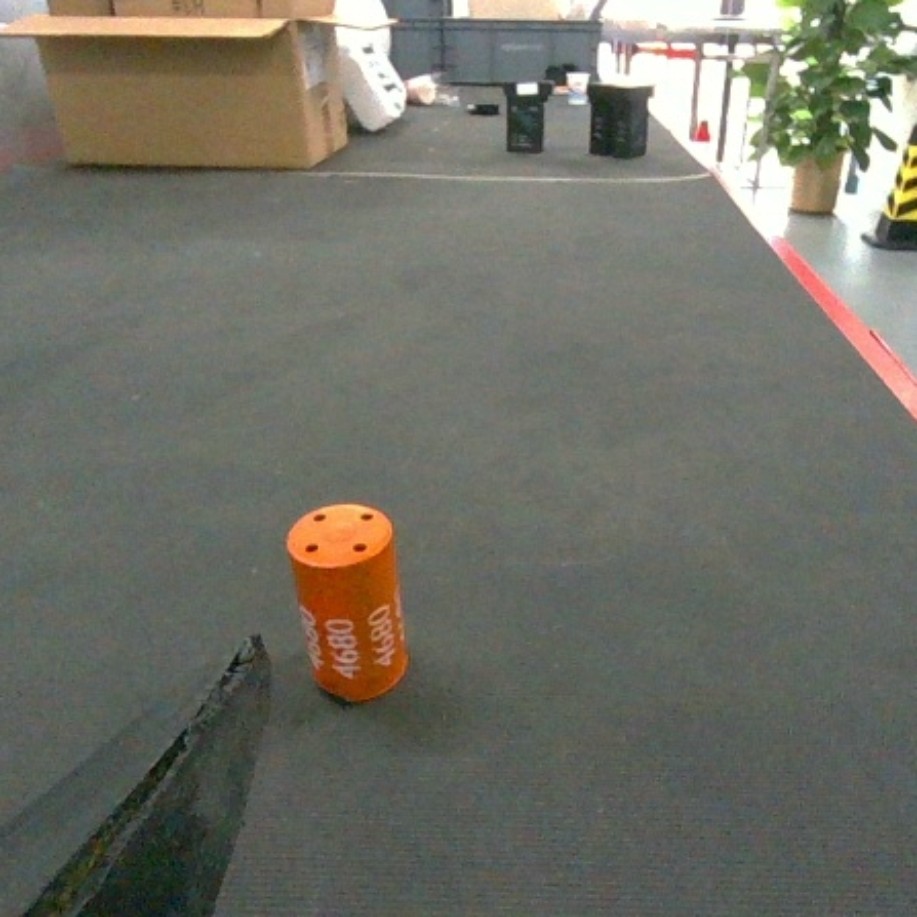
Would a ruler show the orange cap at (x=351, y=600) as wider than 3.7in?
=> no
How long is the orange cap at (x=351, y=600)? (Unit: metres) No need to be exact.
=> 0.09m
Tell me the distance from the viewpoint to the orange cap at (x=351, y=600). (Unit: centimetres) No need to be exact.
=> 34cm
